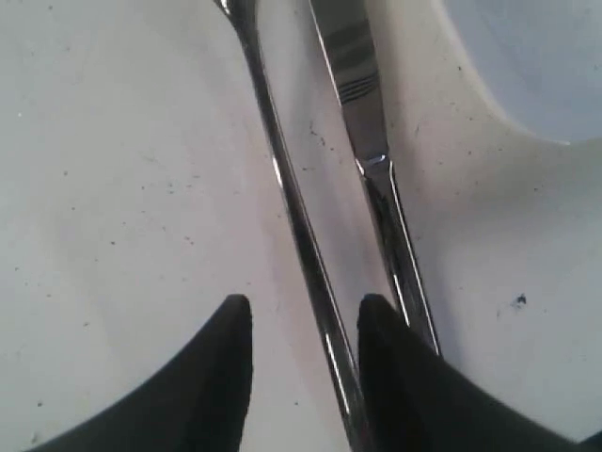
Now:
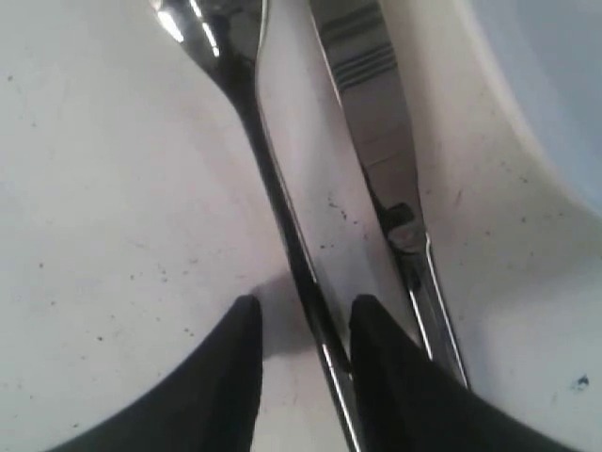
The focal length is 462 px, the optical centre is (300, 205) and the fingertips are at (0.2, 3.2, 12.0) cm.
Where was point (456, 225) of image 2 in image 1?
[415, 156]
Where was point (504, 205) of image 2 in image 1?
[454, 139]
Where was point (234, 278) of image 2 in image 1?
[230, 193]
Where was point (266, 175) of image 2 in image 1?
[263, 108]
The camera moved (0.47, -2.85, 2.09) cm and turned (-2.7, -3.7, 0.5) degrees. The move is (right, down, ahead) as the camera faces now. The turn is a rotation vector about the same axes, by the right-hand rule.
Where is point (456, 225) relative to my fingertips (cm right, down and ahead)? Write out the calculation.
Match in image 1: (415, 156)
Lens distortion: small
Without the rotation = (415, 156) rotated by (2.7, 3.7, -0.5) degrees = (448, 132)
Disparity in y = 132 - 225 = -93 px
Pixels from centre = 132 - 205 = -73 px
Depth = (focal length * move down - pixels from centre * move ahead) / disparity = (462 * (-2.85) - (-73) * 2.09) / (-93) = (-1316.7 - (-152.57)) / (-93) = -1164.13 / (-93) = 12.5 cm
Right of the camera = (x - centre x) * depth / focal length = (456 - 300) * 12.5 / 462 = 4.2 cm
Down from the camera = (y - centre y) * depth / focal length = (225 - 205) * 12.5 / 462 = 0.5 cm
Offset = (right, down, depth) - fingertips = (4.2, 0.5, 12.5) - (0.2, 3.2, 12.0) = (4.0, -2.7, 0.5) cm
If I closed now, would that point be between the fingertips? no
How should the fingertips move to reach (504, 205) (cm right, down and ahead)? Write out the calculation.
Match in image 1: (454, 139)
Lens distortion: small
Without the rotation = (454, 139) rotated by (2.7, 3.7, -0.5) degrees = (489, 113)
Disparity in y = 113 - 205 = -92 px
Pixels from centre = 113 - 205 = -92 px
Depth = (focal length * move down - pixels from centre * move ahead) / disparity = (462 * (-2.85) - (-92) * 2.09) / (-92) = (-1316.7 - (-192.28)) / (-92) = -1124.42 / (-92) = 12.2 cm
Right of the camera = (x - centre x) * depth / focal length = (504 - 300) * 12.2 / 462 = 5.4 cm
Down from the camera = (y - centre y) * depth / focal length = (205 - 205) * 12.2 / 462 = 0.0 cm
Offset = (right, down, depth) - fingertips = (5.4, 0.0, 12.2) - (0.2, 3.2, 12.0) = (5.2, -3.2, 0.2) cm
If I closed now, would that point be between the fingertips? no
